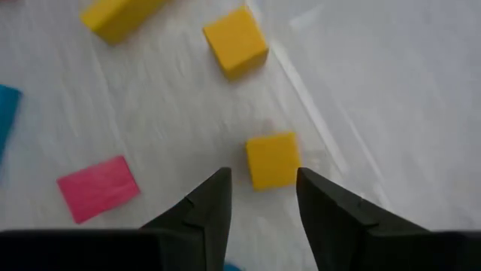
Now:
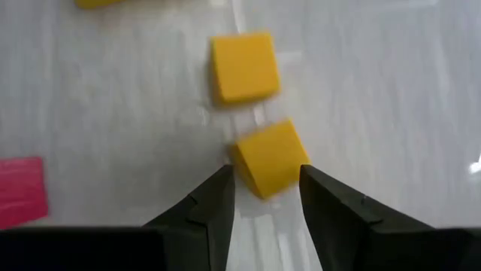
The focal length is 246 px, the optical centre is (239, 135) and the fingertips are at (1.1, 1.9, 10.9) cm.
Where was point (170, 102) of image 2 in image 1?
[193, 90]
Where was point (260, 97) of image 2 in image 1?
[256, 63]
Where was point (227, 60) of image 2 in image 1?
[218, 38]
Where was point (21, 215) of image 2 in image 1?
[124, 197]
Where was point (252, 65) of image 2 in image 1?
[239, 35]
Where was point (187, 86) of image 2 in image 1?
[202, 72]
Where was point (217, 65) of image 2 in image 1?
[213, 47]
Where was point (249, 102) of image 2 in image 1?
[249, 65]
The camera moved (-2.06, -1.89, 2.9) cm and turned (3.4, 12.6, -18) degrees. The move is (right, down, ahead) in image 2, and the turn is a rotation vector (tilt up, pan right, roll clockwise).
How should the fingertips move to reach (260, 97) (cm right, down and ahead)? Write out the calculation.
Match in image 1: (256, 63)
Lens distortion: small
With the camera's turn undone = (256, 63) rotated by (-3.4, -12.6, 18) degrees = (222, 79)
Shift in x = 222 − 260 = -38 px
Pixels from centre = 222 − 239 = -17 px
Depth = (focal length × move right − pixels from centre × move ahead) ÷ shift = (246 × (-2.06) − (-17) × 2.9) ÷ (-38) = (-506.76 − (-49.3)) ÷ (-38) = -457.46 ÷ (-38) = 12.0 cm
Right of the camera = (x − centre x) × depth ÷ focal length = (260 − 239) × 12.0 ÷ 246 = 1.0 cm
Down from the camera = (y − centre y) × depth ÷ focal length = (97 − 135) × 12.0 ÷ 246 = -1.9 cm
Offset = (right, down, depth) − fingertips = (1.0, -1.9, 12.0) − (1.1, 1.9, 10.9) = (-0.1, -3.8, 1.1) cm
Is that point where the fingertips would close? no
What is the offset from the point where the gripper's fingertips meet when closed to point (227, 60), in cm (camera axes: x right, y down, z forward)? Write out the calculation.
Match in image 1: (218, 38)
Lens distortion: small
With the camera's turn undone = (218, 38) rotated by (-3.4, -12.6, 18) degrees = (193, 42)
Shift in x = 193 − 227 = -34 px
Pixels from centre = 193 − 239 = -46 px
Depth = (focal length × move right − pixels from centre × move ahead) ÷ shift = (246 × (-2.06) − (-46) × 2.9) ÷ (-34) = (-506.76 − (-133.4)) ÷ (-34) = -373.36 ÷ (-34) = 11.0 cm
Right of the camera = (x − centre x) × depth ÷ focal length = (227 − 239) × 11.0 ÷ 246 = -0.5 cm
Down from the camera = (y − centre y) × depth ÷ focal length = (60 − 135) × 11.0 ÷ 246 = -3.4 cm
Offset = (right, down, depth) − fingertips = (-0.5, -3.4, 11.0) − (1.1, 1.9, 10.9) = (-1.6, -5.3, 0.1) cm
Is that point where the fingertips would close? no
